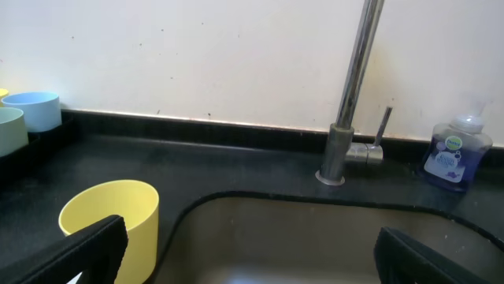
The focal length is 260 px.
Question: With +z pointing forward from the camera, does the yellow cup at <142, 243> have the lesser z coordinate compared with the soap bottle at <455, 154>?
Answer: Yes.

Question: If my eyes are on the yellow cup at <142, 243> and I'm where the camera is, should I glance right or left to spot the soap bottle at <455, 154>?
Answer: Right.

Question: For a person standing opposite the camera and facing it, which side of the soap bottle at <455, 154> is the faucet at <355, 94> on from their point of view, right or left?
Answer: Right.

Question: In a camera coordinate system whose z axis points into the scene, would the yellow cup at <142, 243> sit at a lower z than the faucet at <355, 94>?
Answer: Yes.

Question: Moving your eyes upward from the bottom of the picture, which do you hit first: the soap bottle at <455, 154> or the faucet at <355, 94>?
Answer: The soap bottle.

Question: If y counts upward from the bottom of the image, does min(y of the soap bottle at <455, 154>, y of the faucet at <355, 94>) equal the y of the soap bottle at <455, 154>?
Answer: Yes.

